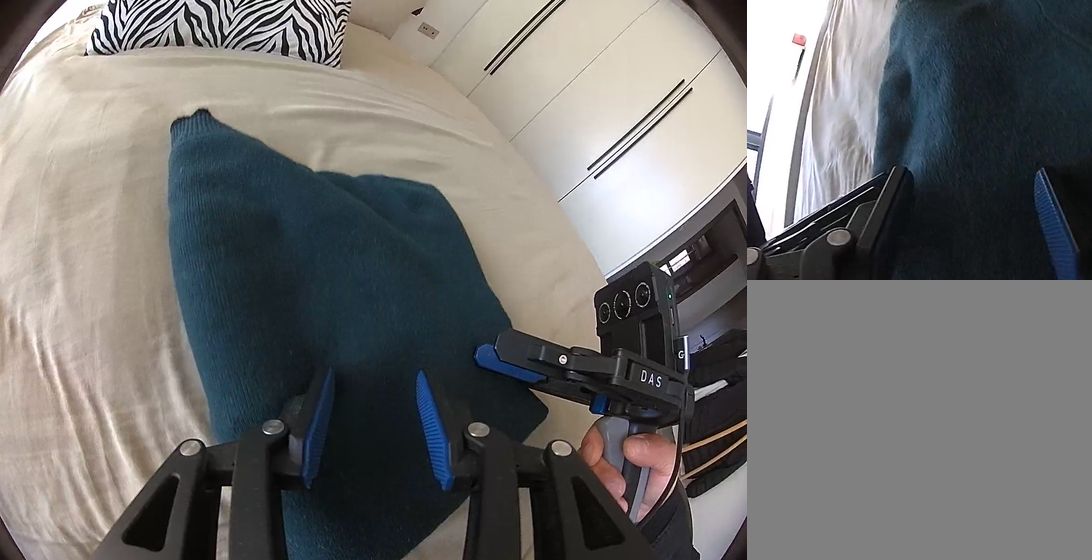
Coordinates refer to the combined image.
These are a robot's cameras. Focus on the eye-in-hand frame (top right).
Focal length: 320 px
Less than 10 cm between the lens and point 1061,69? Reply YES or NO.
NO.
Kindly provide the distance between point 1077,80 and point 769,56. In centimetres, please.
Approximately 303.9 cm.
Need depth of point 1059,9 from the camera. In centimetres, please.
Approximately 16.4 cm.
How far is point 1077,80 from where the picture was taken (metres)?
Approximately 0.148 m.
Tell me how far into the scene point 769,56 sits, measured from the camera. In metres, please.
Approximately 2.698 m.
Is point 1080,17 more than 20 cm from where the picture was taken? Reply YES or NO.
NO.
